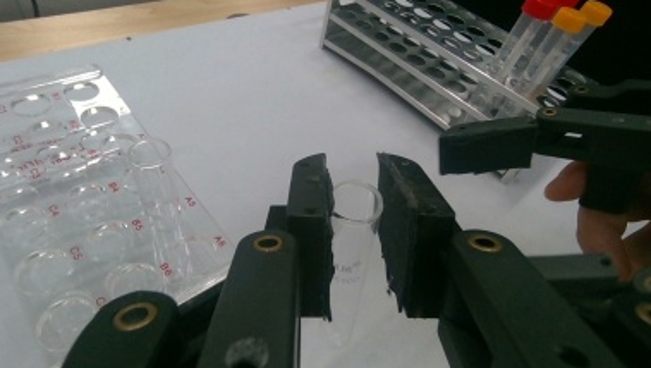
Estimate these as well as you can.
Between the spot at pixel (x=404, y=98) and the uncapped tube at (x=351, y=224), the one more in the foreground is the uncapped tube at (x=351, y=224).
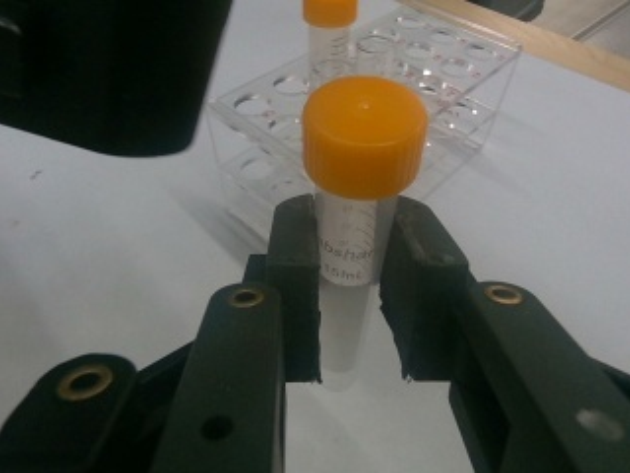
Between the spot at pixel (x=489, y=231) and the orange cap at (x=365, y=123), the one more in the foreground is the orange cap at (x=365, y=123).
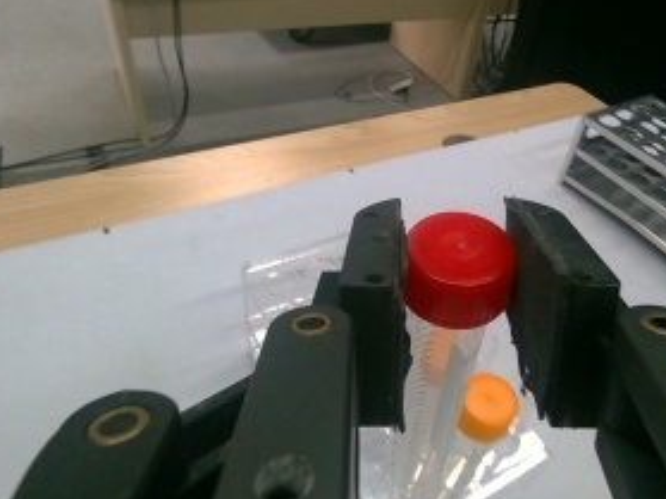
Between the spot at pixel (x=25, y=187) and the red cap at (x=461, y=268), the one more in the foreground is the red cap at (x=461, y=268).
